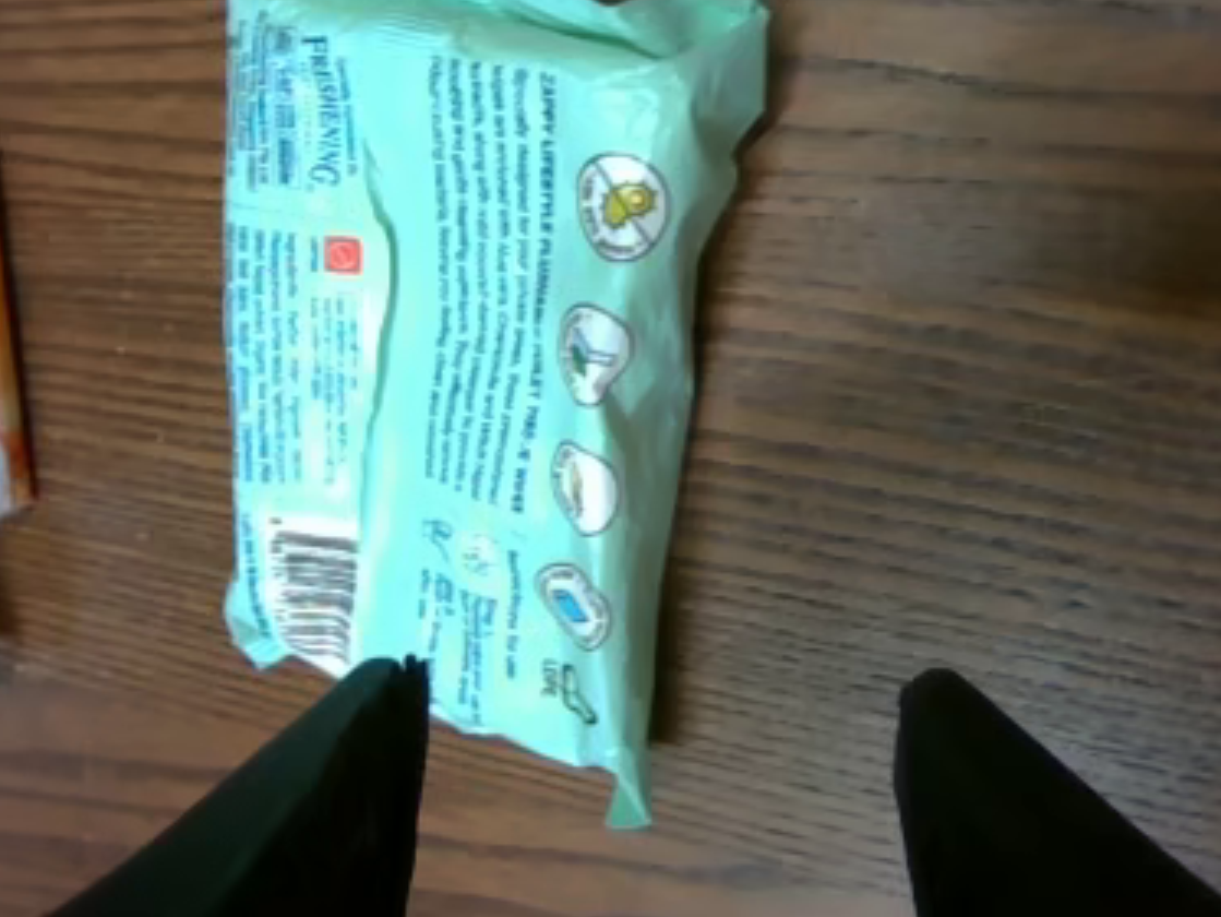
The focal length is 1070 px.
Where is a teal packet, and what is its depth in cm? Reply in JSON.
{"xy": [486, 122], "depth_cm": 13.0}
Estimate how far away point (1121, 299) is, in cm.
13.2
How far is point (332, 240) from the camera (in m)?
0.147
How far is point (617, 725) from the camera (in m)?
0.149
